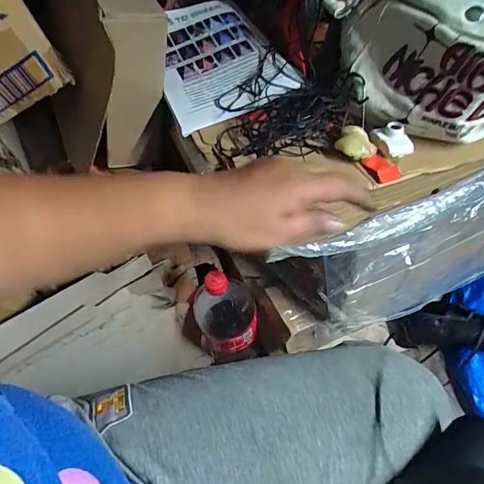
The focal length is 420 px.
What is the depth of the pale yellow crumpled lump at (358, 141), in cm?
44.6
